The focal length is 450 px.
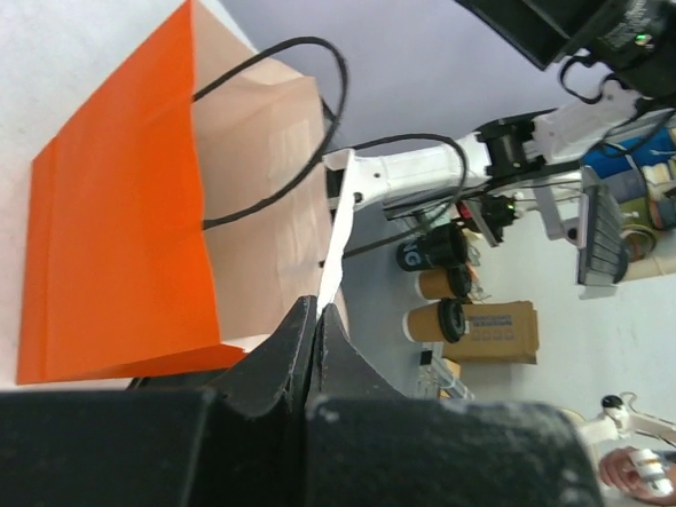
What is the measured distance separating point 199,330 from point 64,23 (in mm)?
447

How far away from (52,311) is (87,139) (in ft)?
0.447

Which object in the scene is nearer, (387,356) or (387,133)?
(387,356)

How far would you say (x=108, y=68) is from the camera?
0.513 meters

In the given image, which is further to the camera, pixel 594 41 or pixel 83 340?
pixel 594 41

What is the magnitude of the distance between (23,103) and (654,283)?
2.607m

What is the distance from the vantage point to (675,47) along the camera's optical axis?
336mm

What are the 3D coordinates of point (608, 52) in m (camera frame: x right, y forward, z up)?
(0.205, 0.342, 0.153)

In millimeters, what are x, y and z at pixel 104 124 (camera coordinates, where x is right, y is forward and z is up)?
(-167, 318, 92)

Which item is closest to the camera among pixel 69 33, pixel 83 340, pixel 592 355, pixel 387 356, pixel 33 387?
pixel 83 340

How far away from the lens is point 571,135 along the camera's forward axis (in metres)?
0.542

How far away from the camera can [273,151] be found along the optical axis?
0.351 metres

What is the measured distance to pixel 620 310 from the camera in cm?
223.7

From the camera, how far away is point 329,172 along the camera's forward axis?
0.562 metres

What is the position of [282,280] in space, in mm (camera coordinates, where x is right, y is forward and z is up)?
(-40, 326, -20)

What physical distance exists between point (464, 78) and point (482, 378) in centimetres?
202.1

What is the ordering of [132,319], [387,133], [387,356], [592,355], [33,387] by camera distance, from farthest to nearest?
[592,355] → [387,133] → [387,356] → [33,387] → [132,319]

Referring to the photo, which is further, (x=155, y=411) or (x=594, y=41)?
(x=594, y=41)

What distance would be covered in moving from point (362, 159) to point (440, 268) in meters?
0.401

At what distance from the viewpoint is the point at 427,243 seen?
2.926 feet

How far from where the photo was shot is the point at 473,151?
60.4 centimetres

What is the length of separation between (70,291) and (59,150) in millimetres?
130

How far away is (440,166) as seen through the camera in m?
0.589
